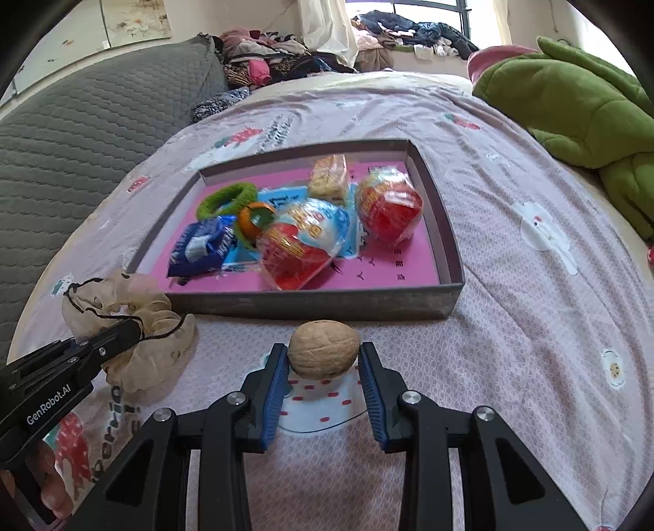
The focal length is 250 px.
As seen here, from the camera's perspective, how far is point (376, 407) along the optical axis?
0.243 ft

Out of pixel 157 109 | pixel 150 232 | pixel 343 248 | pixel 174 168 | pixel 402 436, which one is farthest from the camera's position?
pixel 157 109

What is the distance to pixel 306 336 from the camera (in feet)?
0.358

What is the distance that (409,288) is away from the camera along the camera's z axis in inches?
5.26

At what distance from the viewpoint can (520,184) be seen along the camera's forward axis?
21.8 centimetres

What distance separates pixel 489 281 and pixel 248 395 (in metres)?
0.173

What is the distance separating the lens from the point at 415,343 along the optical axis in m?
0.143

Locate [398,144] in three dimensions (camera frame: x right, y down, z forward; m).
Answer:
(0.091, -0.173, 0.263)

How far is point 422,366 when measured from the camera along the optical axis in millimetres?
133

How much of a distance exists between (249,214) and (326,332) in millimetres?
138

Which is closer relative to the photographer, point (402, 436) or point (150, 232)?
point (402, 436)

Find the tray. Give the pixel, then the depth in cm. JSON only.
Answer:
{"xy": [327, 304], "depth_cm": 15.0}

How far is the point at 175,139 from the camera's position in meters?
0.614

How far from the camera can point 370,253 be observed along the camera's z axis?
7.52 inches

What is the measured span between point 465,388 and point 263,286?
15.8cm

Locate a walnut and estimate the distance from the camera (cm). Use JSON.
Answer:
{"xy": [323, 353], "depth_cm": 10.6}

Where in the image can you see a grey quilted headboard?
(82, 135)

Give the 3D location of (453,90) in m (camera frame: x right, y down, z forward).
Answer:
(0.362, -0.548, 0.472)

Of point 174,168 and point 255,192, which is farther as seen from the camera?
point 174,168

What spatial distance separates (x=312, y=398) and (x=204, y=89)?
5.081 ft
